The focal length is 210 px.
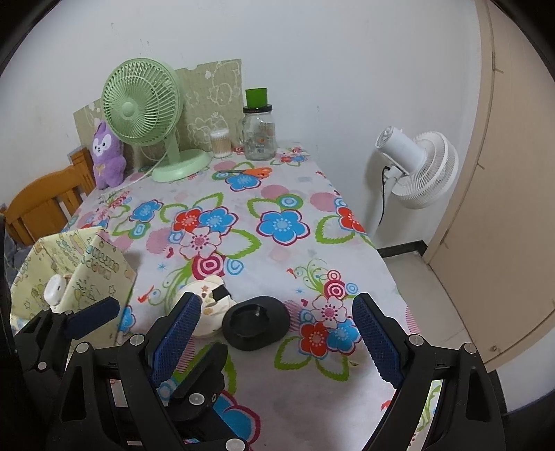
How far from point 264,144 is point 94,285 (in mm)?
459

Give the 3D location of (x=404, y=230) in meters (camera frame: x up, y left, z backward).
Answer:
(0.038, -0.724, -1.045)

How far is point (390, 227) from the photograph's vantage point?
3.295 ft

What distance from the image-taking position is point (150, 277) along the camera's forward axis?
0.860ft

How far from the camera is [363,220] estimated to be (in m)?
0.920

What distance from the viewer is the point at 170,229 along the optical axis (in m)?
0.335

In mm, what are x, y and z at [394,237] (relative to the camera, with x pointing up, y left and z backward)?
(-1, -670, -1077)

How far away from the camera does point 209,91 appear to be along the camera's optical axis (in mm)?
485

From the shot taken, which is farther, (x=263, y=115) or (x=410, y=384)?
(x=263, y=115)

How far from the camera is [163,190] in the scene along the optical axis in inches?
17.42

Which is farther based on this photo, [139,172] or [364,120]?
[364,120]

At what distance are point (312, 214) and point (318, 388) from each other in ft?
0.855

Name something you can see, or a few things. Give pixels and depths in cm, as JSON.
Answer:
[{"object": "black round holder", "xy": [257, 323], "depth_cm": 20.4}, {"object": "yellow cartoon-print box", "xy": [97, 264], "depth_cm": 17.9}]

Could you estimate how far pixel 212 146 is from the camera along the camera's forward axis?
55.0cm

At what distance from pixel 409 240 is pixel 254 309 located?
48.24 inches

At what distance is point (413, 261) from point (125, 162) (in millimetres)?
1543

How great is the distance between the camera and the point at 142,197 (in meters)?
0.428
